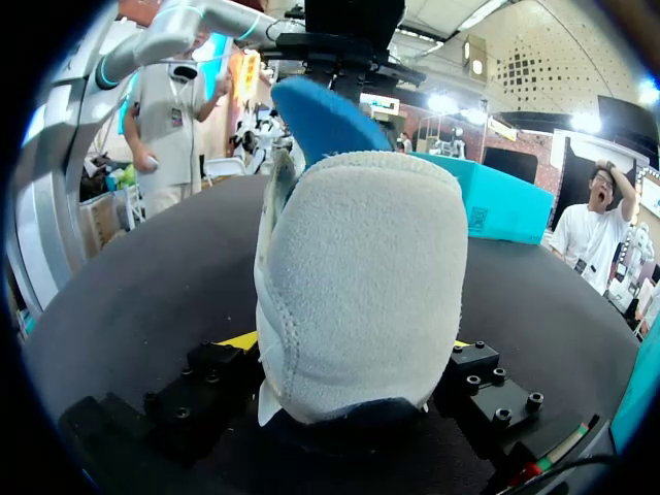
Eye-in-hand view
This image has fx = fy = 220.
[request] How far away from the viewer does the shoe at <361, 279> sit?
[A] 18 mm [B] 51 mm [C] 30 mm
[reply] B
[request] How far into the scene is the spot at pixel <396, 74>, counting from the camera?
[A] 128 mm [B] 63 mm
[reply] A
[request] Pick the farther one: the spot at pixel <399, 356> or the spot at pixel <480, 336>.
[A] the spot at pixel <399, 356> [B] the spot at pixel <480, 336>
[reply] B
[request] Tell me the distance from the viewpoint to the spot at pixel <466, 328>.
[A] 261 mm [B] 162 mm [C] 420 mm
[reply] B
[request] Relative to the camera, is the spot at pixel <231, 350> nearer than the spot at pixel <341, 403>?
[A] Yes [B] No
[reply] B
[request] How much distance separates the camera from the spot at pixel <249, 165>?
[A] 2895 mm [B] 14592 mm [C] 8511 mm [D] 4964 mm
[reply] A
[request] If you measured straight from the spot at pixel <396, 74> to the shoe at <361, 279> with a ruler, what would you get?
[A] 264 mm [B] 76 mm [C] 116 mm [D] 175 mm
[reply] D
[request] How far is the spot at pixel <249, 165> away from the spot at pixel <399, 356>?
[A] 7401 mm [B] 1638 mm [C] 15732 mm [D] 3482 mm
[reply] D
